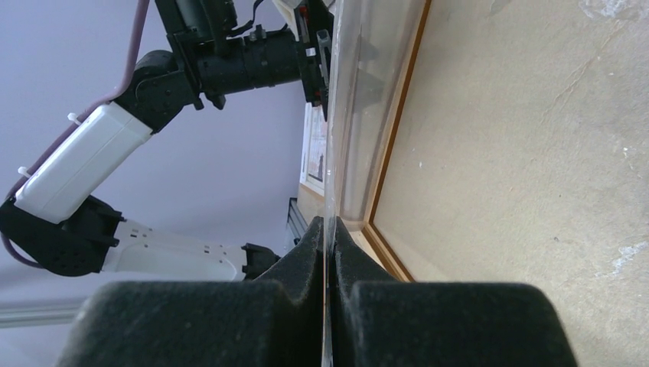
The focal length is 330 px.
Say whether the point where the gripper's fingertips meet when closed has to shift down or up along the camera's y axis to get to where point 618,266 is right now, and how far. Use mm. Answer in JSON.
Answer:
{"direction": "down", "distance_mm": 24}

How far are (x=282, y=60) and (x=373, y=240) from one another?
23.3 centimetres

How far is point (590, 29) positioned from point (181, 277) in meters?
0.545

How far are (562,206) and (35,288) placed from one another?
3.331 feet

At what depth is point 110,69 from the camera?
2.161 ft

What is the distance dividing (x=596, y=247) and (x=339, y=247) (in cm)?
15.7

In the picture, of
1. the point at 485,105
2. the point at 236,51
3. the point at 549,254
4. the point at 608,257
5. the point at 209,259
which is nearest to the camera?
the point at 608,257

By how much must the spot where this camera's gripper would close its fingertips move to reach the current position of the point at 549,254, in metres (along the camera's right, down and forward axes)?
(0.134, 0.024, 0.050)

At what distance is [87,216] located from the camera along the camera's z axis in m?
0.433

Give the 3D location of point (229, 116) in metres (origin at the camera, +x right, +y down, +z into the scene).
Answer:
(-0.230, -0.165, 0.753)

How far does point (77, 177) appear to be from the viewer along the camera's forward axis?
0.376 metres

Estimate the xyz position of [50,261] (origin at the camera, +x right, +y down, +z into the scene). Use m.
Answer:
(-0.353, 0.091, 0.413)

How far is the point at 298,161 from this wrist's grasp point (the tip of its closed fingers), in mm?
703

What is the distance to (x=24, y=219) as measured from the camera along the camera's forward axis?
37.9 centimetres

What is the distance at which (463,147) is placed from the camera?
27.4cm

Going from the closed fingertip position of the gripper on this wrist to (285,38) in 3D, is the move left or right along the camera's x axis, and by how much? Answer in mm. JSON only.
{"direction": "left", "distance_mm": 44}

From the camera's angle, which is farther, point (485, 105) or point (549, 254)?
point (485, 105)

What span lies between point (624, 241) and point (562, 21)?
13.2 cm

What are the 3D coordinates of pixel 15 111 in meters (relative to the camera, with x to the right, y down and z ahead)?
(-0.608, -0.151, 0.634)

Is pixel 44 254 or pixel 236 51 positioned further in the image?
pixel 44 254

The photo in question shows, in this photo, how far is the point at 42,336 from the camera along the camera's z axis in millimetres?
803

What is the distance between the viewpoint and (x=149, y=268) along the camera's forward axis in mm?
485

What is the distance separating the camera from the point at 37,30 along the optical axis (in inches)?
23.86

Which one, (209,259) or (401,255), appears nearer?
(401,255)

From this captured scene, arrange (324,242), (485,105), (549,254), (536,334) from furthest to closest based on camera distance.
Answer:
1. (485,105)
2. (549,254)
3. (324,242)
4. (536,334)

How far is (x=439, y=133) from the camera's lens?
304 millimetres

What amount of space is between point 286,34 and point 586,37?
0.841ft
